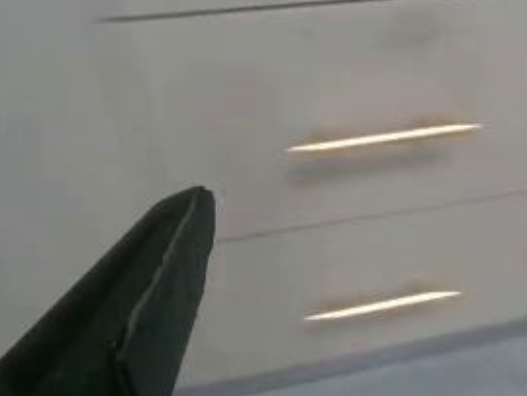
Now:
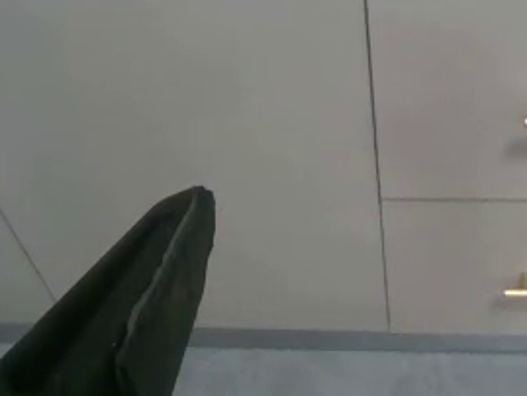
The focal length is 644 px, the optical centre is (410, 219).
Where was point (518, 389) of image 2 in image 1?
out of view
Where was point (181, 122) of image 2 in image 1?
out of view
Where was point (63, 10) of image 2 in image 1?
out of view
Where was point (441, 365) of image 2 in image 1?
out of view
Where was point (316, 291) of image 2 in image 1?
hidden
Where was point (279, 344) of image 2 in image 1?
out of view
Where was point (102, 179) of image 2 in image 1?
out of view
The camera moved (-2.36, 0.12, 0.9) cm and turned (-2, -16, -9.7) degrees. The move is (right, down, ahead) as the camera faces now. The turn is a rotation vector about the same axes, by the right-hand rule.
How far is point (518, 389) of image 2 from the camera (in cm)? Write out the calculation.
Match in image 1: out of view, so can't triangulate
Depth by eye ≈ 75.0 cm
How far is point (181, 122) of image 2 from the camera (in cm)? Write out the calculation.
Match in image 1: out of view, so can't triangulate
Depth by eye ≈ 59.6 cm
